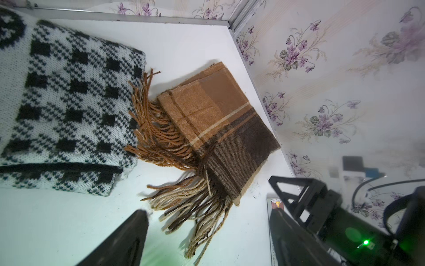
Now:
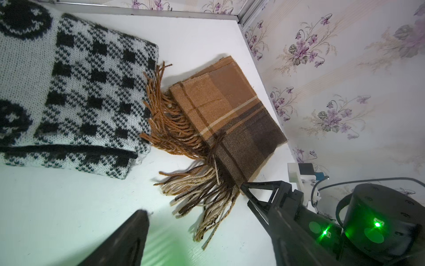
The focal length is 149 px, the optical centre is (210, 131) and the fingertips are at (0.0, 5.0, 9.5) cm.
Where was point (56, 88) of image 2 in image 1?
[29, 101]
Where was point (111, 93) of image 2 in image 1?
[93, 104]
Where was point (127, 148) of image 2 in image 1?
[111, 163]
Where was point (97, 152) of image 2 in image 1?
[76, 169]
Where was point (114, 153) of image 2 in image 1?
[97, 169]
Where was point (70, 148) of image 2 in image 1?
[45, 166]
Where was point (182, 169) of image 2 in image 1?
[171, 181]
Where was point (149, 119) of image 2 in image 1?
[136, 131]
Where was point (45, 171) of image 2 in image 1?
[17, 192]
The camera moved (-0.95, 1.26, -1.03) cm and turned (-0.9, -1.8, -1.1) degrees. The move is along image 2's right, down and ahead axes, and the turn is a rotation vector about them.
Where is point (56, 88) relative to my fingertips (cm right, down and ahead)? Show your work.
Same point in image 1: (29, 101)
Lens distortion: small
With the camera's turn undone = (29, 101) rotated by (0.9, 1.8, 1.1) degrees = (40, 96)
Parallax in x = 40 - 56 = -16 px
Pixels from centre = 40 - 210 = -170 px
Depth = (focal length * move right - pixels from centre * move ahead) / parallax = (149 * (-0.95) - (-170) * (-1.03)) / (-16) = (-141.55 - 175.1) / (-16) = -316.65 / (-16) = 19.8 cm
Right of the camera ≈ -20.7 cm
Down from the camera ≈ -5.4 cm
From the fingertips = (right, down, depth) - fingertips = (-20.7, -5.4, 19.8) - (0.0, 5.0, 9.5) = (-20.7, -10.4, 10.3) cm
Between the fingers? no
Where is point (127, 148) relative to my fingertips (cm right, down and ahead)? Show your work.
Same point in image 1: (111, 163)
Lens distortion: small
With the camera's turn undone = (111, 163) rotated by (0.9, 1.8, 1.1) degrees = (117, 158)
Parallax in x = 117 - 127 = -10 px
Pixels from centre = 117 - 210 = -93 px
Depth = (focal length * move right - pixels from centre * move ahead) / parallax = (149 * (-0.95) - (-93) * (-1.03)) / (-10) = (-141.55 - 95.79) / (-10) = -237.34 / (-10) = 23.7 cm
Right of the camera = (x - centre x) * depth / focal length = (127 - 210) * 23.7 / 149 = -13.2 cm
Down from the camera = (y - centre y) * depth / focal length = (148 - 131) * 23.7 / 149 = 2.7 cm
From the fingertips = (right, down, depth) - fingertips = (-13.2, 2.7, 23.7) - (0.0, 5.0, 9.5) = (-13.2, -2.3, 14.2) cm
Between the fingers? no
